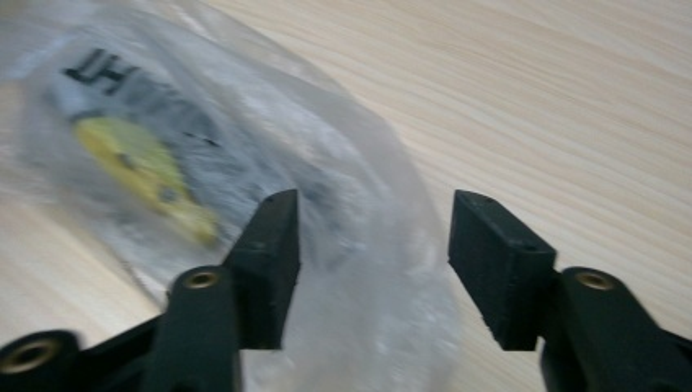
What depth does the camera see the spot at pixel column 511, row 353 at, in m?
0.206 meters or so.

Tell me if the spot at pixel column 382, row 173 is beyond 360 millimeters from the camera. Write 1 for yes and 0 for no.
0

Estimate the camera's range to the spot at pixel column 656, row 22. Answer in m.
0.300 meters, roughly.

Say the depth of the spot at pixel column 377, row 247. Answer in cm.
Roughly 23.3 centimeters from the viewpoint.

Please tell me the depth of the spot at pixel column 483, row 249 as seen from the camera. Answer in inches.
I'd say 3.2 inches.

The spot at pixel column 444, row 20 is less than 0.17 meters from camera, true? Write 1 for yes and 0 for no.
0

